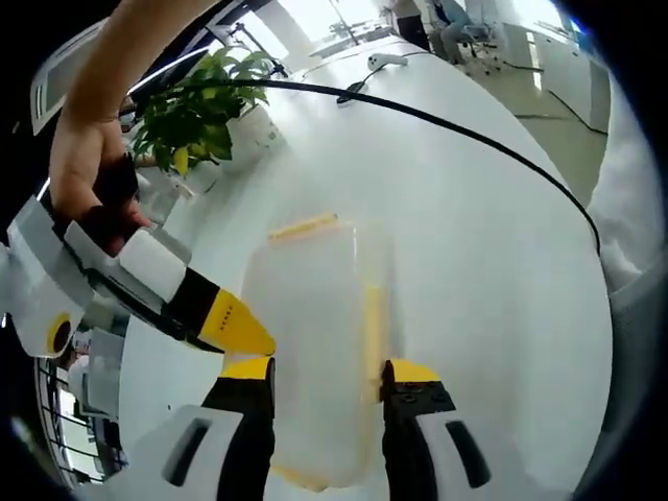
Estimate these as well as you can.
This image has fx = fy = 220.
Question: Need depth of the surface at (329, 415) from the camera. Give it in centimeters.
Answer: Somewhere near 14 cm.

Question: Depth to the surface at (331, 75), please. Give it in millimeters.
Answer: Roughly 698 mm from the viewpoint.

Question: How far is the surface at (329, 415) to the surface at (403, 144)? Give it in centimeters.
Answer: 33 cm

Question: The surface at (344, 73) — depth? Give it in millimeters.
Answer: The camera is 628 mm from the surface at (344, 73).

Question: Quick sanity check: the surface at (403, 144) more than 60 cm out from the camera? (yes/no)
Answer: No

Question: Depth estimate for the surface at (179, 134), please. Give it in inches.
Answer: It's roughly 13 in from the lens.

